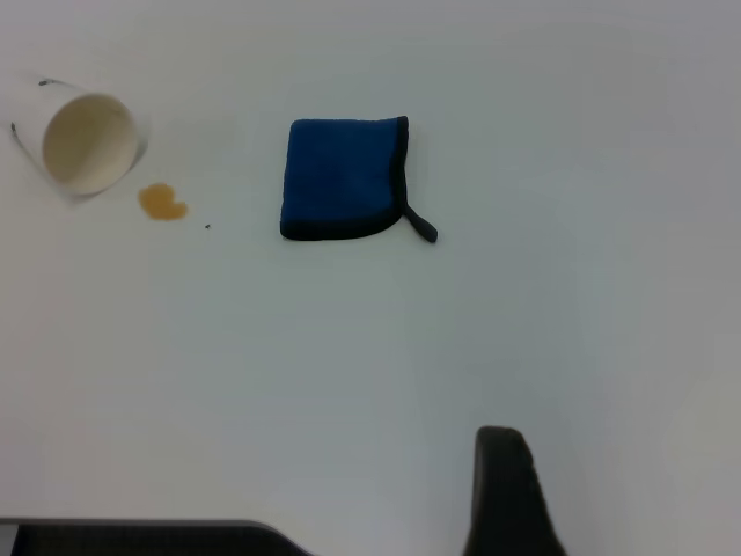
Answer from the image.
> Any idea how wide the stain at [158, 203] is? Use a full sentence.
The width across the stain at [158, 203] works out to 2.8 cm.
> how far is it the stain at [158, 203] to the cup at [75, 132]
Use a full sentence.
The Euclidean distance from the stain at [158, 203] to the cup at [75, 132] measures 9.3 cm.
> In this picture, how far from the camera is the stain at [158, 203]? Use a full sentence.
Relative to the camera, the stain at [158, 203] sits at a depth of 61.9 cm.
